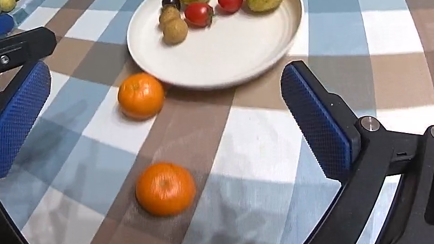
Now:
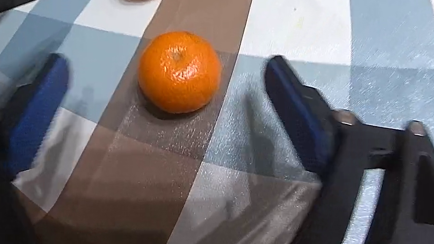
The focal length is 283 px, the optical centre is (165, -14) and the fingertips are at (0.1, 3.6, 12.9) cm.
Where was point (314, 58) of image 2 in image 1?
[266, 178]
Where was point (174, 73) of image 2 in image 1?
[161, 193]
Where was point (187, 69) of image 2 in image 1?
[170, 191]
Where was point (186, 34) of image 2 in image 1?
[170, 166]
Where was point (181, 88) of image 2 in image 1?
[166, 202]
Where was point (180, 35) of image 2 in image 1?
[165, 167]
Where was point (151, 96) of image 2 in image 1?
[145, 205]
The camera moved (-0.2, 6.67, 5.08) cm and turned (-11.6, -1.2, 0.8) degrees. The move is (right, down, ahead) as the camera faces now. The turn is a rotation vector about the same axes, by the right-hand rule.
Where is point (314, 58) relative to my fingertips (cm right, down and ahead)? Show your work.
Same point in image 1: (266, 178)
Lens distortion: too large to triangulate
Depth ~ 13.9 cm
Right of the camera ~ 8.3 cm
Down from the camera ~ 4.1 cm
Offset = (right, down, depth) - fingertips = (8.3, 4.1, 13.9) - (0.1, 3.6, 12.9) = (8.2, 0.5, 1.0) cm
Would closing now pinch that exact spot? no
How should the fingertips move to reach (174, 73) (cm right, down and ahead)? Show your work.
Same point in image 1: (161, 193)
Lens distortion: too large to triangulate
Depth ~ 12.7 cm
Right of the camera = (x - centre x) * depth / focal length = (174 - 165) * 12.7 / 283 = 0.4 cm
Down from the camera = (y - centre y) * depth / focal length = (73 - (-14)) * 12.7 / 283 = 3.9 cm
Offset = (right, down, depth) - fingertips = (0.4, 3.9, 12.7) - (0.1, 3.6, 12.9) = (0.3, 0.3, -0.2) cm
Would closing now pinch that exact spot? yes
